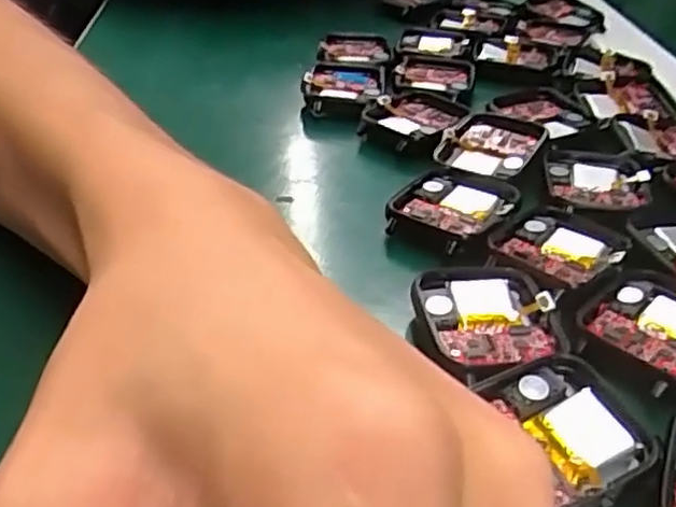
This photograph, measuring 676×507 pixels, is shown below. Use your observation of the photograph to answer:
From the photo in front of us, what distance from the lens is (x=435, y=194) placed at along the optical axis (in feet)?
0.87

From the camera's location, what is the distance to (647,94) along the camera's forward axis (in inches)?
13.55

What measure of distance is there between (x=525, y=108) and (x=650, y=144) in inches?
2.17

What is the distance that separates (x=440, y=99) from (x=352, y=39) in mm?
87

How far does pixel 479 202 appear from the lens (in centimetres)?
26.3

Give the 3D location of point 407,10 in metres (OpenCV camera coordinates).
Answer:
(0.043, -0.149, 0.454)

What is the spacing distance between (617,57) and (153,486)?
0.35 m

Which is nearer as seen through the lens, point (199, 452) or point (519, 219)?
point (199, 452)

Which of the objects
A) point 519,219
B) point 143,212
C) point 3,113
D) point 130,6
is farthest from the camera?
point 130,6

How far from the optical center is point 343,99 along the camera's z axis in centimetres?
33.2

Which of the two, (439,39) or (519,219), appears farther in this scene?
(439,39)

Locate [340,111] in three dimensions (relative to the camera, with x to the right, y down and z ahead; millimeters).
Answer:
(1, -64, 331)

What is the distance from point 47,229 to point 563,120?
0.725ft

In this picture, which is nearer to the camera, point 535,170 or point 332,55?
point 535,170

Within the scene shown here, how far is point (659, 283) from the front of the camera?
0.22 metres

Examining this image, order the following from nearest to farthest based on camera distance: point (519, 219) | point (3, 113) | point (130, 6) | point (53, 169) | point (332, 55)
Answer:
point (53, 169) < point (3, 113) < point (519, 219) < point (332, 55) < point (130, 6)

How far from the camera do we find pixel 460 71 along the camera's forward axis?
1.208 feet

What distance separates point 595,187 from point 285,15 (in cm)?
24.9

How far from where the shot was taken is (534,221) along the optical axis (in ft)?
0.82

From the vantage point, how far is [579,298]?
0.703 ft

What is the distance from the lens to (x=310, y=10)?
17.74 inches

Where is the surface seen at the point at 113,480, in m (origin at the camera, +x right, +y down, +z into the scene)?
(-0.032, 0.033, 0.104)

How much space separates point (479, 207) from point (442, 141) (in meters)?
0.04
